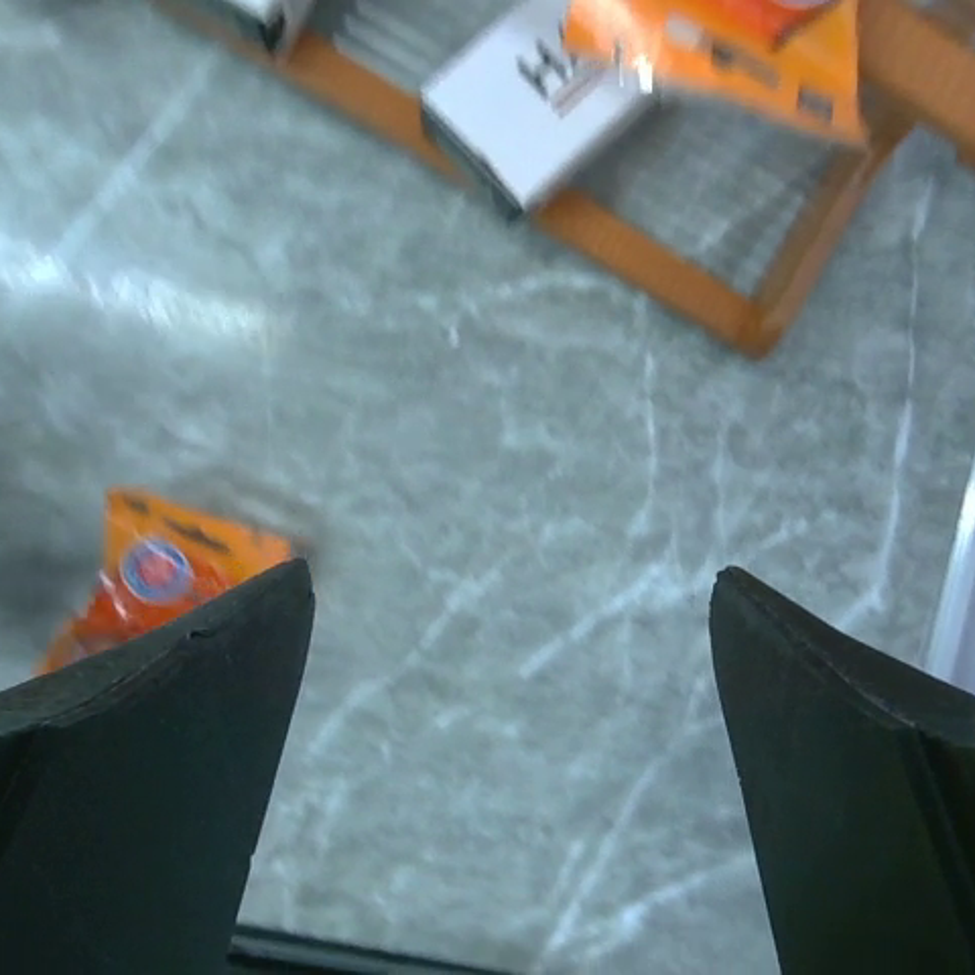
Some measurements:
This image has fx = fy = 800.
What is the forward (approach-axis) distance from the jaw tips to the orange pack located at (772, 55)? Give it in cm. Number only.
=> 11.0
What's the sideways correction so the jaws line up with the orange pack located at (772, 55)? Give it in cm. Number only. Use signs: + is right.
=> 5.9
